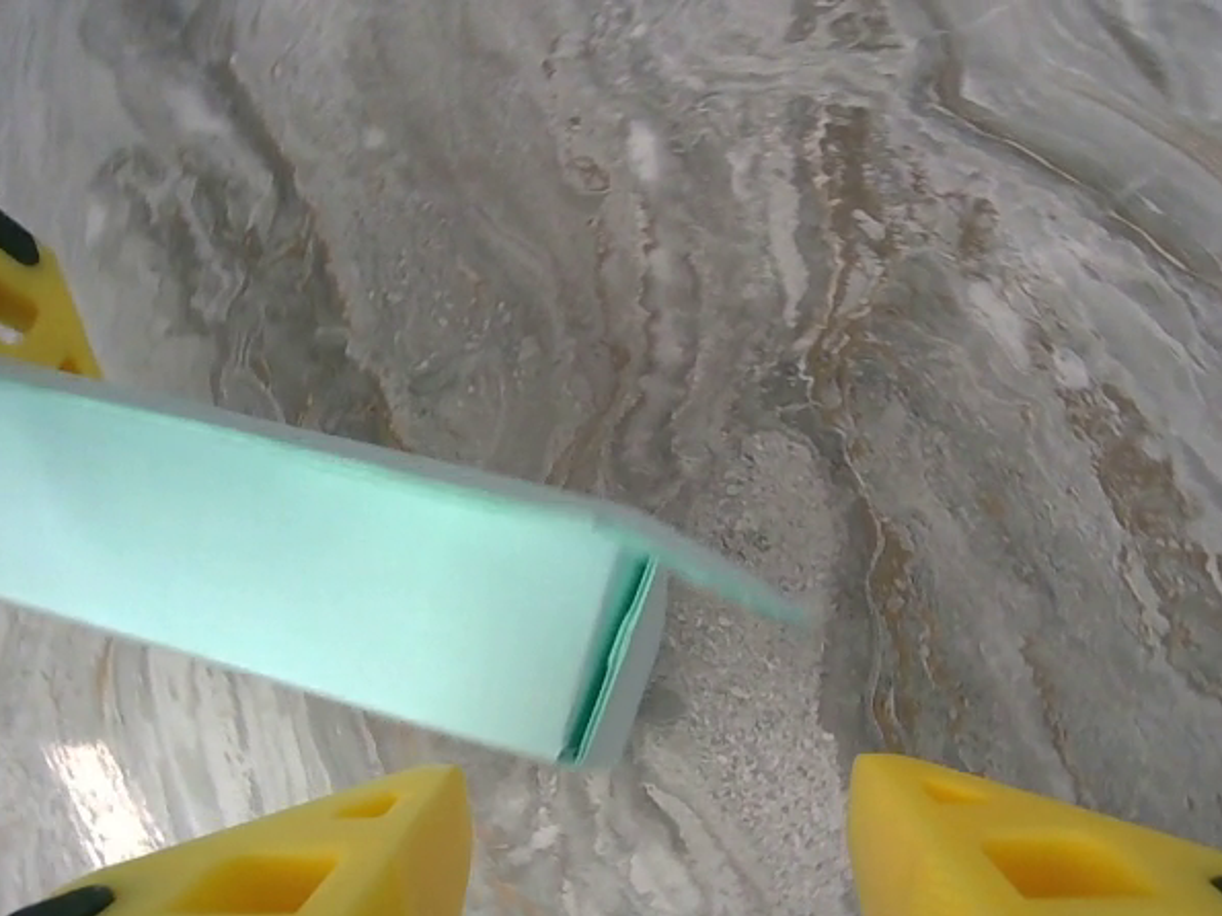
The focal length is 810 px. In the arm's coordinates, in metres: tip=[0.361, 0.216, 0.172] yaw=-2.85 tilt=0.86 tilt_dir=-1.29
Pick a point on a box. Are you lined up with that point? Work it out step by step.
Box: at (300, 565)
Where the gripper would land if lowered vertically: (648, 829)
Gap right in the image ~ -0.055 m
Gap up in the image ~ 0.035 m
Image right, in the arm's axes = (cos(yaw), sin(yaw)) = (cos(-2.85), sin(-2.85)) = (-0.958, -0.287)
Image up, in the arm's axes = (-sin(yaw), cos(yaw)) = (0.287, -0.958)
Move = gap right * image right + gap up * image up = -0.055 * (-0.958, -0.287) + 0.035 * (0.287, -0.958) = (0.063, -0.018) m
Target = tip + move = (0.361, 0.216) + (0.063, -0.018) = (0.424, 0.198) m
Distance to move = sqrt(0.063**2 + (-0.018)**2) = 0.066 m
Lined up (within 0.02 m)? 0.066 >= 0.02, so no
